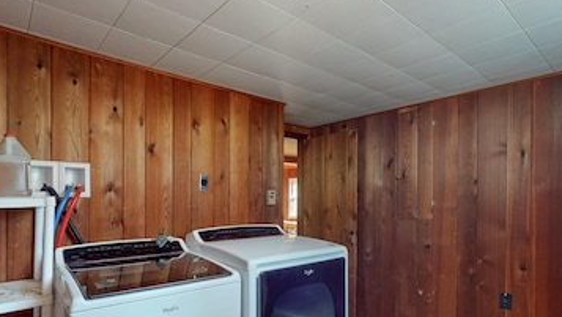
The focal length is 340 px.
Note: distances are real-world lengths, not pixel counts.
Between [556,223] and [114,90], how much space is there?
2.83 m

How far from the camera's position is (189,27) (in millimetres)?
1638

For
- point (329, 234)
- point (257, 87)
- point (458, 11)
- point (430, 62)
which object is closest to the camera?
point (458, 11)

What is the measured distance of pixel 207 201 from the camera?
7.54 ft

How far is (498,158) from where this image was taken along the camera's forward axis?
248 centimetres

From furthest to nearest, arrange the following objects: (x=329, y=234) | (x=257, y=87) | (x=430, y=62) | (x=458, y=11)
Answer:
(x=329, y=234)
(x=257, y=87)
(x=430, y=62)
(x=458, y=11)

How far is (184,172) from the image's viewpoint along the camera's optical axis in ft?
7.21

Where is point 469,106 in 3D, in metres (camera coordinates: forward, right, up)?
(2.66, 1.38, 0.36)

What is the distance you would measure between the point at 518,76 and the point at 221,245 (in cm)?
218

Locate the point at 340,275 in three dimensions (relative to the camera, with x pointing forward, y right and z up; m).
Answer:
(1.83, 0.32, -0.66)

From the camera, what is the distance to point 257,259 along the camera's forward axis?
1.47 metres

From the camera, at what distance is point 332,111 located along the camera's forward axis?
313 centimetres

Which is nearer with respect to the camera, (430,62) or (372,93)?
(430,62)

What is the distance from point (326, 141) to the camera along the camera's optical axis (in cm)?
360

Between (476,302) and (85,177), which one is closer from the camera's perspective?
(85,177)

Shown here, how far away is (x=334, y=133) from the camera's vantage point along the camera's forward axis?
3535 mm

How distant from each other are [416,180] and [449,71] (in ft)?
3.09

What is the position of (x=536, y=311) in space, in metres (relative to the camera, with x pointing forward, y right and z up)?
(2.21, 1.65, -1.01)

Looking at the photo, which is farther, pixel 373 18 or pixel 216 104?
pixel 216 104

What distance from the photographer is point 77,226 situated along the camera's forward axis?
1.70 metres

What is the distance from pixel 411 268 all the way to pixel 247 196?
1.52 m

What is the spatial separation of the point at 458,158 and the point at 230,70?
182 cm

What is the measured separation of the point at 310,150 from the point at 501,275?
6.70 feet
